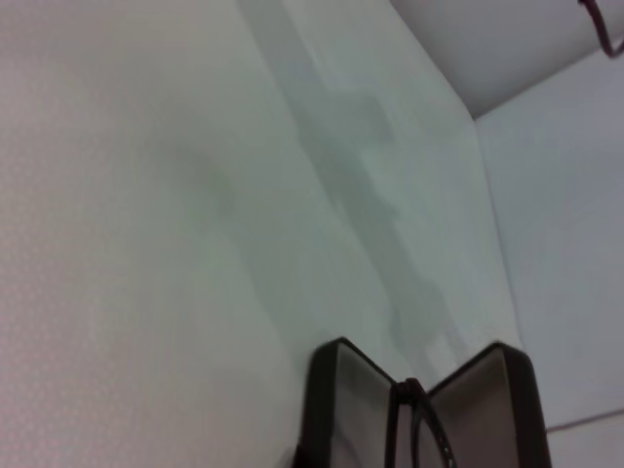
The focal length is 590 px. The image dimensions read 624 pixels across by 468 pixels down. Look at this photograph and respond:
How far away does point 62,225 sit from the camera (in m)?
0.15

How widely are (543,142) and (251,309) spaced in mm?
427

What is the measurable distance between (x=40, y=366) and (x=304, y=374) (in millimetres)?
98

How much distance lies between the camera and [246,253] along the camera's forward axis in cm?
20.7

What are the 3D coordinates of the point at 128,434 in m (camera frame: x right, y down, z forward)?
(-0.047, 0.049, 0.146)

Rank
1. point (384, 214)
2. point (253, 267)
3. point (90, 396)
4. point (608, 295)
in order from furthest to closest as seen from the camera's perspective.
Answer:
point (608, 295), point (384, 214), point (253, 267), point (90, 396)

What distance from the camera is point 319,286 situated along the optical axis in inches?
9.43

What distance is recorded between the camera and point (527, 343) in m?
0.45

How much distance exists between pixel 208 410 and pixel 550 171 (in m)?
0.44

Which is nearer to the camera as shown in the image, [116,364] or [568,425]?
[116,364]

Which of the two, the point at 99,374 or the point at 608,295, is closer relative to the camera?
the point at 99,374

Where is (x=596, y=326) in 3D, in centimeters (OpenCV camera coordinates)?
(19.9, 6.5, 42.8)

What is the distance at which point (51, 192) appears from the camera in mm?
151

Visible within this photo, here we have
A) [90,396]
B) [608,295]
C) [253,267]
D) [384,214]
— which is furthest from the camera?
[608,295]

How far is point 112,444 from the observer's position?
14.2 cm

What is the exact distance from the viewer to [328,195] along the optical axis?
273 mm

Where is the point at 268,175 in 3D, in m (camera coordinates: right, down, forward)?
(-0.020, -0.024, 0.236)

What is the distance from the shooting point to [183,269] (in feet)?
0.59

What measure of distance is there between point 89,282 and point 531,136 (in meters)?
0.49

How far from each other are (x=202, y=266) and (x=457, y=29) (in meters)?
0.43

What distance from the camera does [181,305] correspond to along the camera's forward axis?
17.4 cm

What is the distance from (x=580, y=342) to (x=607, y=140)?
0.18m

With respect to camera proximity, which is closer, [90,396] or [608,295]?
[90,396]
